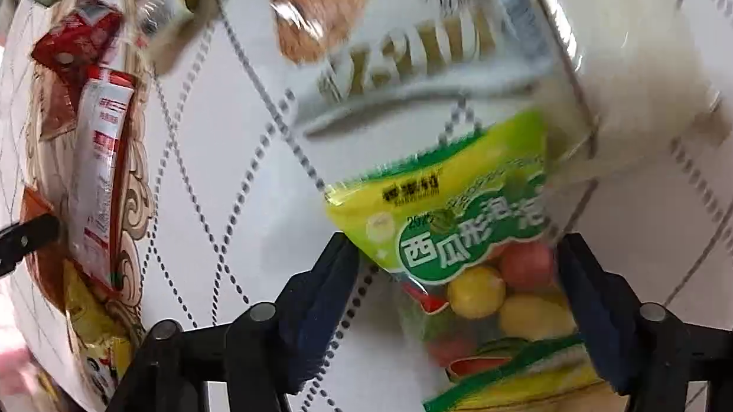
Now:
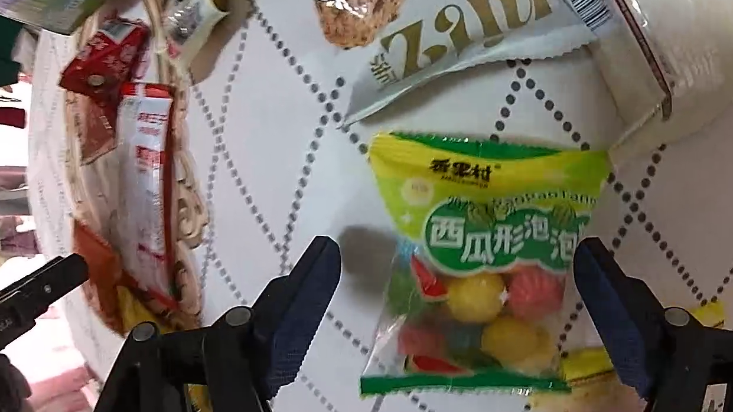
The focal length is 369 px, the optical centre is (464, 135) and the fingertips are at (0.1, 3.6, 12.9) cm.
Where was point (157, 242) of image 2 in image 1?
[103, 230]
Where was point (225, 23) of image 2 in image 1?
[192, 23]
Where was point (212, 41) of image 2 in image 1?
[178, 38]
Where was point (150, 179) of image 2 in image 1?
[104, 165]
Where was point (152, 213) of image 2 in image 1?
[101, 199]
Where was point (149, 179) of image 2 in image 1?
[102, 165]
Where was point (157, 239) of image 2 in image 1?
[103, 226]
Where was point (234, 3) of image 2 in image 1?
[203, 5]
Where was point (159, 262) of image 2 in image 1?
[103, 249]
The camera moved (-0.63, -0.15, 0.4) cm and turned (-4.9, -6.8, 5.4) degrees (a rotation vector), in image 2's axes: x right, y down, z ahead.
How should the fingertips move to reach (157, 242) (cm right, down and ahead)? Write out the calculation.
Same point in image 1: (103, 230)
Lens distortion: too large to triangulate
Estimated depth: about 15.2 cm
Right of the camera: about -17.9 cm
Down from the camera: about 6.3 cm
From the fingertips = (right, down, depth) - fingertips = (-17.9, 6.3, 15.2) - (0.1, 3.6, 12.9) = (-18.0, 2.7, 2.3) cm
Would closing now pinch that exact spot? no
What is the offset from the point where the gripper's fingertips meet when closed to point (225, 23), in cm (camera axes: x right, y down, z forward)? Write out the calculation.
Same point in image 1: (192, 23)
Lens distortion: too large to triangulate
Estimated depth: about 14.0 cm
Right of the camera: about -11.2 cm
Down from the camera: about -5.2 cm
From the fingertips = (right, down, depth) - fingertips = (-11.2, -5.2, 14.0) - (0.1, 3.6, 12.9) = (-11.3, -8.8, 1.1) cm
Would closing now pinch that exact spot? no
